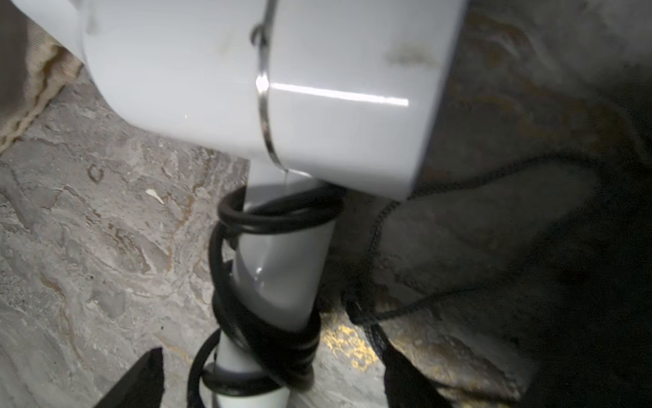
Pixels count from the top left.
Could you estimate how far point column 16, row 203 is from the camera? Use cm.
19.1 centimetres

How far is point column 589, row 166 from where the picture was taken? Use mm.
117 millimetres

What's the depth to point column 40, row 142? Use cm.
18.2 centimetres

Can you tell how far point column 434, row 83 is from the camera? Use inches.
2.4 inches

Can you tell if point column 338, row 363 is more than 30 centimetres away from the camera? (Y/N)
N

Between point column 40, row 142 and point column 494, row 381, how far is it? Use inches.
11.5 inches

